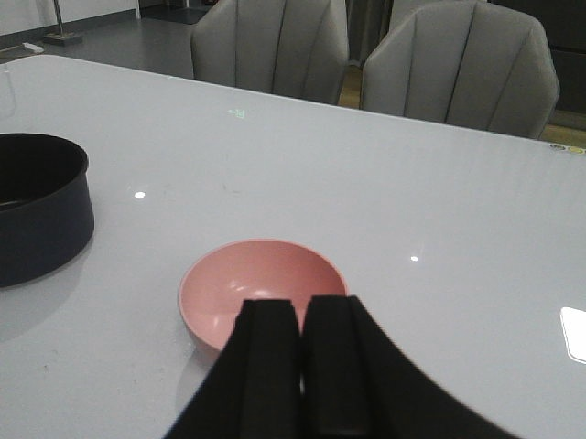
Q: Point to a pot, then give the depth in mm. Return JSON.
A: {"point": [42, 219], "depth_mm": 405}
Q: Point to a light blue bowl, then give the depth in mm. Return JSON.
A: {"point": null, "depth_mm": null}
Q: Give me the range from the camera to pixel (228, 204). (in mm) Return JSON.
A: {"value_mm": 571}
